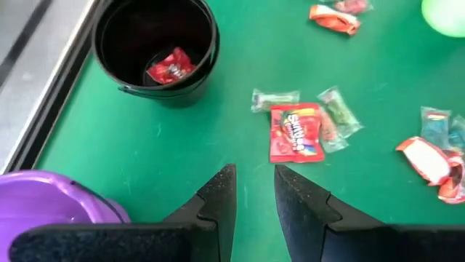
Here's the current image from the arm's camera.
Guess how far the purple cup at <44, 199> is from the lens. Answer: The purple cup at <44, 199> sits about 0.273 m away.
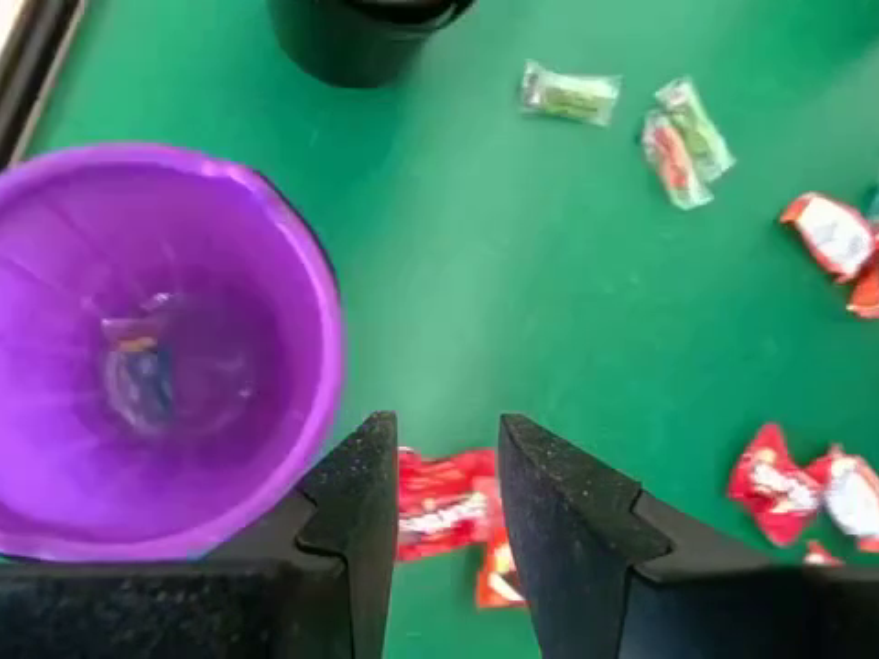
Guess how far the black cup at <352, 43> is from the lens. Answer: The black cup at <352, 43> sits about 0.337 m away.
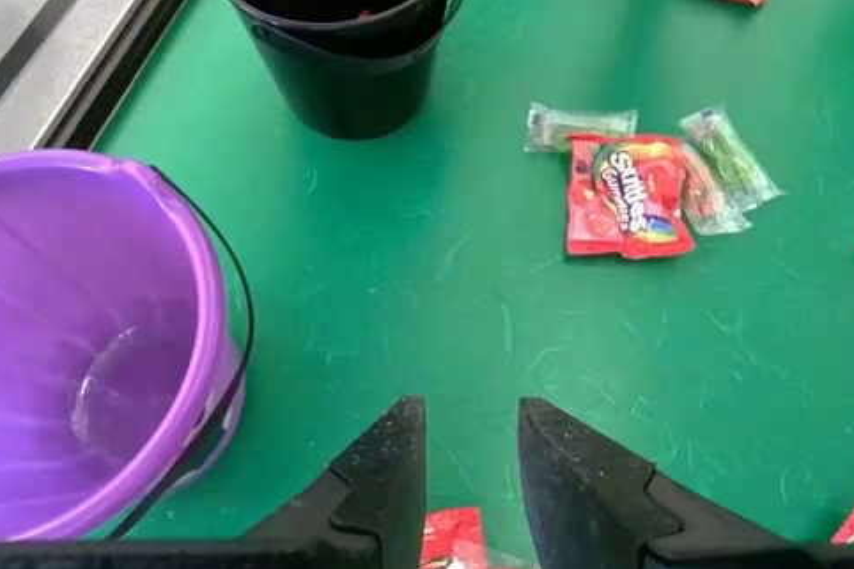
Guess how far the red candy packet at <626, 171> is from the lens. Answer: The red candy packet at <626, 171> sits about 0.371 m away.
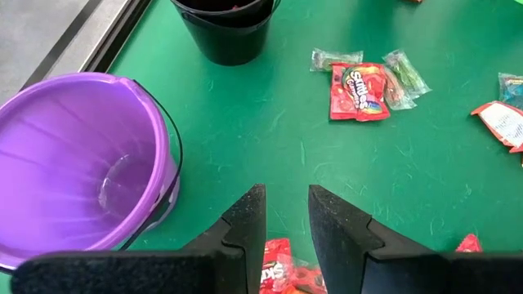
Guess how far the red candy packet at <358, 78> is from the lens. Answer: The red candy packet at <358, 78> sits about 0.366 m away.
